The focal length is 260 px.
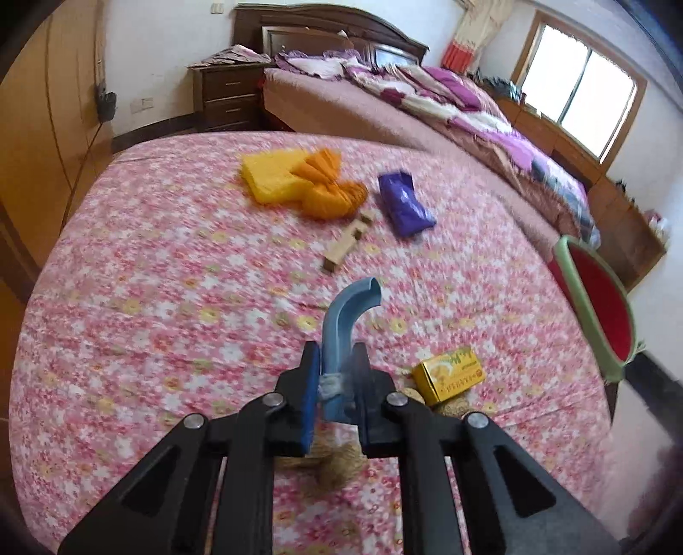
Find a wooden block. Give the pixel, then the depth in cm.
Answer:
(348,243), 19.3 cm

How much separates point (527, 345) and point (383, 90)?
1.394 m

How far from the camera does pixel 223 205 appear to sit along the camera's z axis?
0.208 m

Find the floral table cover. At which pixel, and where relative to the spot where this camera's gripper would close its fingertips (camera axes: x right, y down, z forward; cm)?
(149, 299), offset (-12.6, -2.4, 1.1)

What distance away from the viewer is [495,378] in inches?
6.23

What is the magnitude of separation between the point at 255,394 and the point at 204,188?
0.644 feet

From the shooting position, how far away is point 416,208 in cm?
22.6

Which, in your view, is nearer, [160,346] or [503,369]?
[160,346]

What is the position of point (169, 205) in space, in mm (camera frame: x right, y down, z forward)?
(-154, -69, 196)

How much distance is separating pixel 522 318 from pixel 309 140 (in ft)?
1.074

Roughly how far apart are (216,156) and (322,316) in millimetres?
233

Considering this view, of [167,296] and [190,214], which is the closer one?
[167,296]

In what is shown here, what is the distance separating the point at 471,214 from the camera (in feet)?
0.952

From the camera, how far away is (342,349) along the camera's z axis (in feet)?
0.386

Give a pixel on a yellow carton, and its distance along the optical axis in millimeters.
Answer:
[450, 376], 136 millimeters

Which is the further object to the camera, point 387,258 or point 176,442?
point 387,258

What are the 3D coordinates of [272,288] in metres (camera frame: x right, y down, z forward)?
(-0.043, 0.004, 0.167)

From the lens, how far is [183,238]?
0.176 metres

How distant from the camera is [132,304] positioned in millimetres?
135

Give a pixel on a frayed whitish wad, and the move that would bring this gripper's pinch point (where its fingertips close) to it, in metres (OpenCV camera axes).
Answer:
[331,386], offset (-0.003, 0.009, -0.027)

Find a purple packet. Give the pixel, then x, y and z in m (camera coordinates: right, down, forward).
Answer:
[406,203], at (0.061, -0.072, 0.227)

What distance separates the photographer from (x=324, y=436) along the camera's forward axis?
11.8cm
